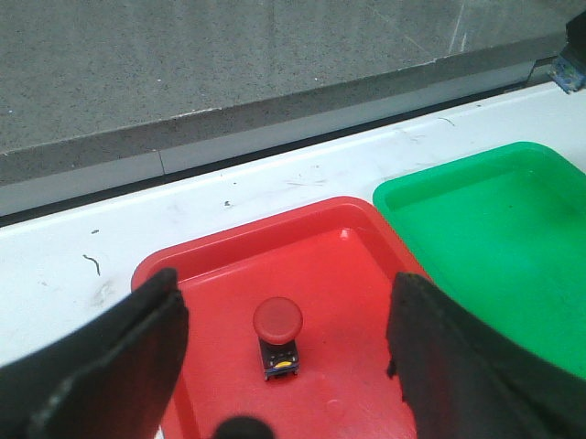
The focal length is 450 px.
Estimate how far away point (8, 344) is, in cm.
40.6
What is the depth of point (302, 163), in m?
0.59
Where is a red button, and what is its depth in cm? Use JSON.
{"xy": [277, 320], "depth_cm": 34.1}
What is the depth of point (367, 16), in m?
0.69
